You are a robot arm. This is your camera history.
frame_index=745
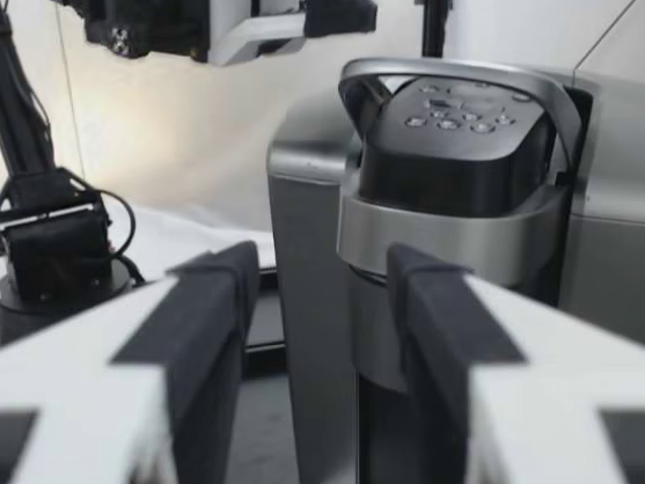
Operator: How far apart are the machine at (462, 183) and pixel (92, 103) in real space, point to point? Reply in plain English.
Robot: The direct distance between the machine at (462, 183) and pixel (92, 103) works out to 84.0 cm.
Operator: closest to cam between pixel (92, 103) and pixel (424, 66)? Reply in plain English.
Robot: In the depth comparison of pixel (92, 103) and pixel (424, 66), the closer one is pixel (424, 66).
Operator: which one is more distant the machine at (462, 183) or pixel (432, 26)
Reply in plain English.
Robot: As for the machine at (462, 183) and pixel (432, 26), the farther away is pixel (432, 26).
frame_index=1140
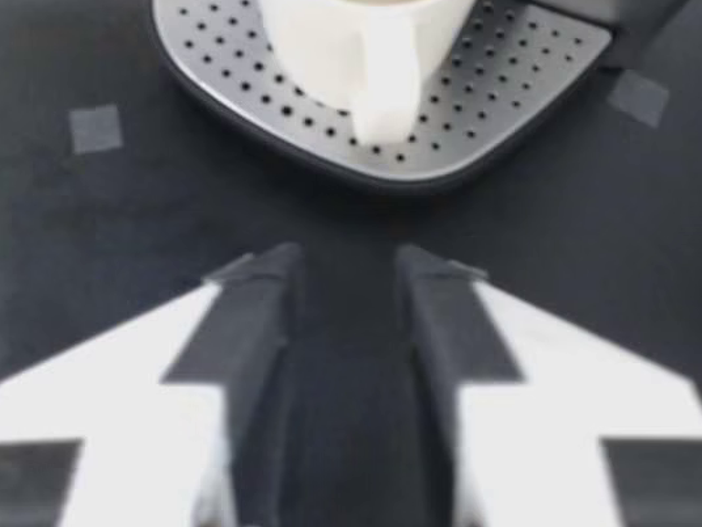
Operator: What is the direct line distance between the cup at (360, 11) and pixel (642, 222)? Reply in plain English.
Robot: As the crow flies, the cup at (360, 11) to pixel (642, 222) is 17.2 cm.
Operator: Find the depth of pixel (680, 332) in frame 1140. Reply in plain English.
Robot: The photo places pixel (680, 332) in frame 1140 at a depth of 33.0 cm.
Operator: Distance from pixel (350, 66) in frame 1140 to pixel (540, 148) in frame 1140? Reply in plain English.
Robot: The real-world distance between pixel (540, 148) in frame 1140 and pixel (350, 66) in frame 1140 is approximately 11.8 cm.
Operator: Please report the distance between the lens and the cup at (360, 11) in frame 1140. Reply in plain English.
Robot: Seen from the camera, the cup at (360, 11) in frame 1140 lies at a depth of 22.5 cm.
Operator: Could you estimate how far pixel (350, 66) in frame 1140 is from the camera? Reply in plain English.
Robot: The distance from the camera to pixel (350, 66) in frame 1140 is 26.0 cm.
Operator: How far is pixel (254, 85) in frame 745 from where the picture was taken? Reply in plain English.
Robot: The depth of pixel (254, 85) in frame 745 is 97.7 cm.
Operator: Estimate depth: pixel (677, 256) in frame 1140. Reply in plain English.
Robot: The distance from the camera to pixel (677, 256) in frame 1140 is 33.8 cm.
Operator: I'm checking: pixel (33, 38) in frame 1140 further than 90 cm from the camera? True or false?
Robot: false
